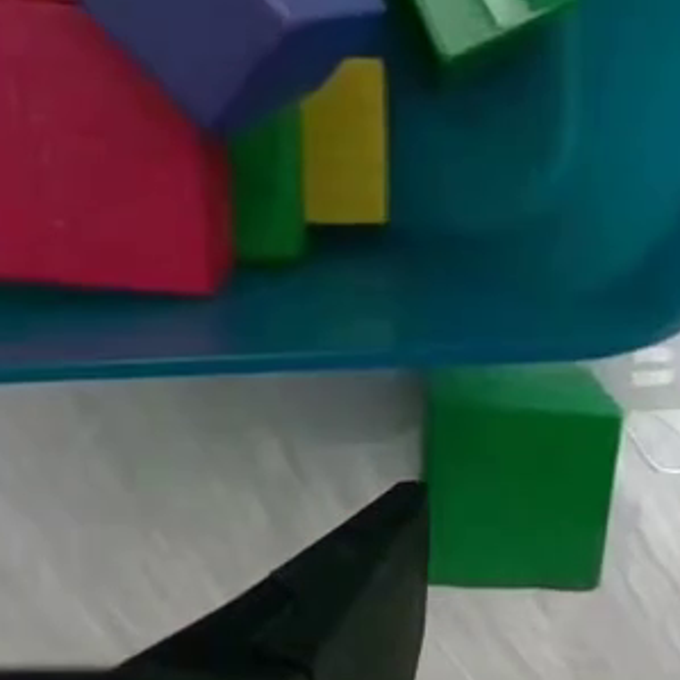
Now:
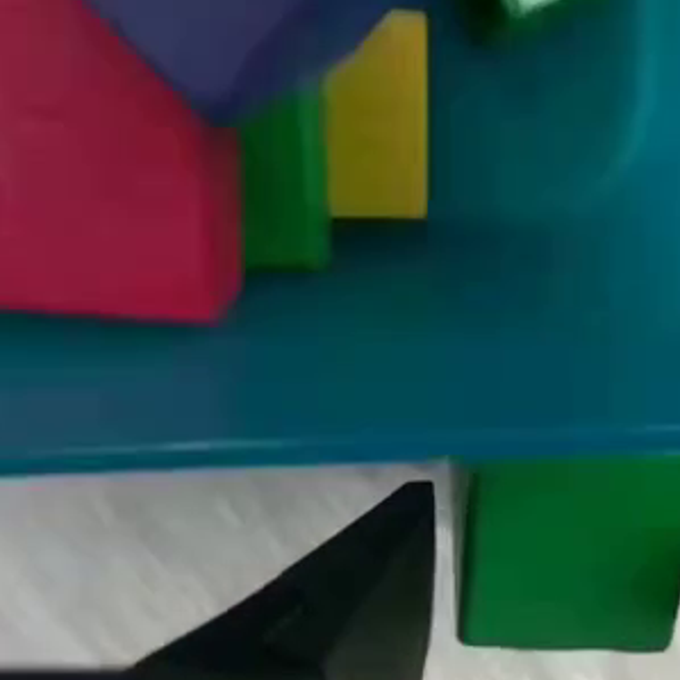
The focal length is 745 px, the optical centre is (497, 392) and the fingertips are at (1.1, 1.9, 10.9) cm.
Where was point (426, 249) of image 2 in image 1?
[385, 247]
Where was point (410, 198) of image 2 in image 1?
[373, 207]
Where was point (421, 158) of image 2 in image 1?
[382, 175]
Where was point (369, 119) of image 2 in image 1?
[338, 144]
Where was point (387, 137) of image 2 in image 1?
[353, 158]
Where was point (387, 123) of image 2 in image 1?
[353, 147]
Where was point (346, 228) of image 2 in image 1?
[320, 235]
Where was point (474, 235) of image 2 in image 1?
[428, 239]
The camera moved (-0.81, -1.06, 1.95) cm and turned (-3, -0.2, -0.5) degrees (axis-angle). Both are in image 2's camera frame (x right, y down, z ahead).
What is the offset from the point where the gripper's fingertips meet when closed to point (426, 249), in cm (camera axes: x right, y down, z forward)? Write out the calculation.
Match in image 1: (385, 247)
Lens distortion: small
Corrected for the turn = (385, 247) rotated by (3, 0.2, 0.5) degrees = (388, 205)
Disparity in y = 205 - 249 = -44 px
Pixels from centre = 205 - 392 = -187 px
Depth = (focal length * move down - pixels from centre * move ahead) / disparity = (745 * (-1.06) - (-187) * 1.95) / (-44) = (-789.7 - (-364.65)) / (-44) = -425.05 / (-44) = 9.7 cm
Right of the camera = (x - centre x) * depth / focal length = (426 - 497) * 9.7 / 745 = -0.9 cm
Down from the camera = (y - centre y) * depth / focal length = (249 - 392) * 9.7 / 745 = -1.9 cm
From the fingertips = (right, down, depth) - fingertips = (-0.9, -1.9, 9.7) - (1.1, 1.9, 10.9) = (-2.0, -3.8, -1.2) cm
If I closed now, would that point be between the fingertips? no
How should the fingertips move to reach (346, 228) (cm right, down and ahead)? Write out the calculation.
Match in image 1: (320, 235)
Lens distortion: small
Corrected for the turn = (320, 235) rotated by (3, 0.2, 0.5) degrees = (322, 192)
Disparity in y = 192 - 228 = -36 px
Pixels from centre = 192 - 392 = -200 px
Depth = (focal length * move down - pixels from centre * move ahead) / disparity = (745 * (-1.06) - (-200) * 1.95) / (-36) = (-789.7 - (-390)) / (-36) = -399.7 / (-36) = 11.1 cm
Right of the camera = (x - centre x) * depth / focal length = (346 - 497) * 11.1 / 745 = -2.2 cm
Down from the camera = (y - centre y) * depth / focal length = (228 - 392) * 11.1 / 745 = -2.4 cm
From the fingertips = (right, down, depth) - fingertips = (-2.2, -2.4, 11.1) - (1.1, 1.9, 10.9) = (-3.3, -4.3, 0.2) cm
If I closed now, would that point be between the fingertips? no
